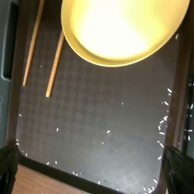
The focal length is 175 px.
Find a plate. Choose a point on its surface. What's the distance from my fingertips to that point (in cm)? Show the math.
Where the fingertips would meet: pixel (87, 160), depth ≈ 9.5 cm
Plate: pixel (124, 27), depth ≈ 25.9 cm
Forward = object depth - fingertip depth = 25.9 - 9.5 = 16.4 cm
Right of the fingertips ≈ 5.5 cm
Down from the fingertips ≈ -13.7 cm
Straight-line distance = √(forward² + right² + down²) = √(16.4² + 5.5² + (-13.7)²) = 22.1 cm
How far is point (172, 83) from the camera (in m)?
0.234
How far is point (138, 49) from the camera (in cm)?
25.0
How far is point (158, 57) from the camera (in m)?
0.241
